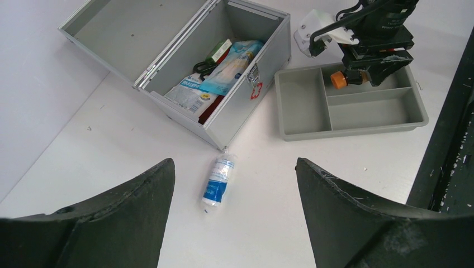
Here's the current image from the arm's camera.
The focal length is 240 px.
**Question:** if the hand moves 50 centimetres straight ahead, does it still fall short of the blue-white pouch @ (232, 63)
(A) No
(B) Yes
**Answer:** A

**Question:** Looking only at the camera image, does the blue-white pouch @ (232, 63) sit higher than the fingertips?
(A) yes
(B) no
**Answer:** A

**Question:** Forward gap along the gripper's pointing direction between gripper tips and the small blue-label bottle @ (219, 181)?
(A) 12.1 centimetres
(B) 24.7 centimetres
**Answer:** A

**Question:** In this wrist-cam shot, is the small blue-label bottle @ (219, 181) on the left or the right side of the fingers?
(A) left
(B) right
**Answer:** A

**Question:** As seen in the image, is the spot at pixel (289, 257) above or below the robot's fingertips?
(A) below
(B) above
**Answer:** A

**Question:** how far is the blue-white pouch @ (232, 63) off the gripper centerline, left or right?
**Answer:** left 0.8 centimetres

